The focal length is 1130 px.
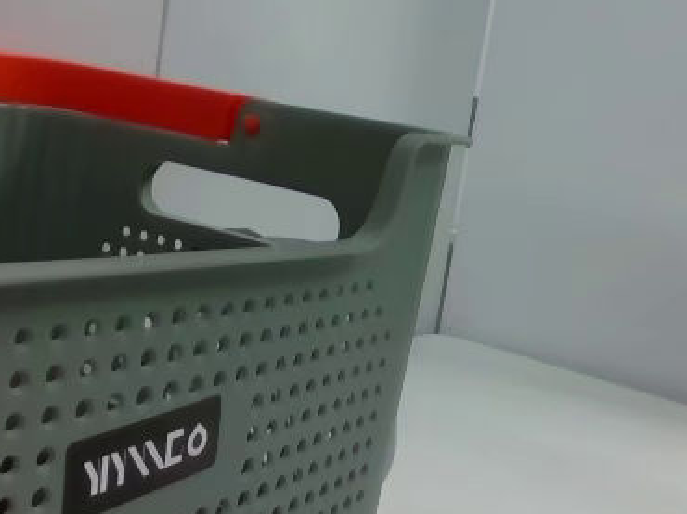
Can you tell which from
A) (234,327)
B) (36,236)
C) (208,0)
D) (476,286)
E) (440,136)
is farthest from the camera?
(476,286)

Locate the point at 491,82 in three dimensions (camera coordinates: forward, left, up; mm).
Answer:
(958, -126, 149)

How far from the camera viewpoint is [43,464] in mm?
273

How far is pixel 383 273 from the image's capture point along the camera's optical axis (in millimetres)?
391

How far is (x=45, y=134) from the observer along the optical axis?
0.548 metres

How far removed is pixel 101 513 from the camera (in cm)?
29.3

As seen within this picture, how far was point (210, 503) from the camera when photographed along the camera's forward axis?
332 mm

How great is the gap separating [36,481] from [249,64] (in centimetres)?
46.4

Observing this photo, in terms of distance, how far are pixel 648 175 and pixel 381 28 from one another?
0.823 ft

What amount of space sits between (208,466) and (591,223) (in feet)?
2.134

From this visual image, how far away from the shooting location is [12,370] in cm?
25.9

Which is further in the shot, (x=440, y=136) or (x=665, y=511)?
(x=665, y=511)

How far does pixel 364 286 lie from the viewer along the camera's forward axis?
38.1 centimetres

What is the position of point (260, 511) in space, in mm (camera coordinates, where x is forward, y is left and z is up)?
(357, 26, -79)

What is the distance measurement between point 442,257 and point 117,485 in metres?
0.707

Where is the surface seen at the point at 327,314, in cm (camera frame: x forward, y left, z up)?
(36.5, 0.5, -1.9)

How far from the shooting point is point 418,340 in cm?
95.2

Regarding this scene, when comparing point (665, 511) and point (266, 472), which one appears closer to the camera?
point (266, 472)

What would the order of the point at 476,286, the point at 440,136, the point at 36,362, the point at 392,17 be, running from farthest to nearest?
the point at 476,286 → the point at 392,17 → the point at 440,136 → the point at 36,362

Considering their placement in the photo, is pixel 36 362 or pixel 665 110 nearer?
pixel 36 362

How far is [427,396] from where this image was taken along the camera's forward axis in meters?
0.786

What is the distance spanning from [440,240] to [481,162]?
0.249 ft

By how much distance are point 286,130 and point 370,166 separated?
51 millimetres
